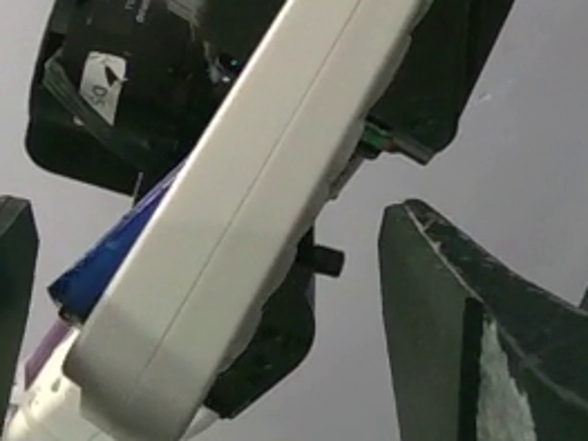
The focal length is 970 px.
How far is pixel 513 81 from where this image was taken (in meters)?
0.740

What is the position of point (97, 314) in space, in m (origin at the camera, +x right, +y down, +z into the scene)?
(-0.026, 0.012, 0.131)

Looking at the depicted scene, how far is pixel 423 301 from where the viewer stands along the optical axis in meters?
0.113

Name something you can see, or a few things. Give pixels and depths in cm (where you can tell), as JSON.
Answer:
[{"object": "remote", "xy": [320, 74], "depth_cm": 14.8}, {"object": "blue-purple battery", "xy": [112, 236]}]

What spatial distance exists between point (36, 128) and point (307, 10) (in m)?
0.205

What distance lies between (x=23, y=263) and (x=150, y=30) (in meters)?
0.183

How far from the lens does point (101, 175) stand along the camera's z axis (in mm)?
346

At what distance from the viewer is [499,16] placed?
250mm

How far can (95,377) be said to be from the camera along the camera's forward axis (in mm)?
130

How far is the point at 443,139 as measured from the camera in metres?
0.235

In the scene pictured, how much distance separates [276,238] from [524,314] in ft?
0.155

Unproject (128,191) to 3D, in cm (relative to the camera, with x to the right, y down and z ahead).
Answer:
(-6.1, -1.1, 35.2)

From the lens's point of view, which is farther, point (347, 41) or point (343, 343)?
point (343, 343)

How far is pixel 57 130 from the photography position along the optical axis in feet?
1.095

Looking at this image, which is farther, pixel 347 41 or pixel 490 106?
pixel 490 106

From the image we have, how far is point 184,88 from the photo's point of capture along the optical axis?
31.9cm

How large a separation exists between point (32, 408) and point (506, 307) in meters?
0.336
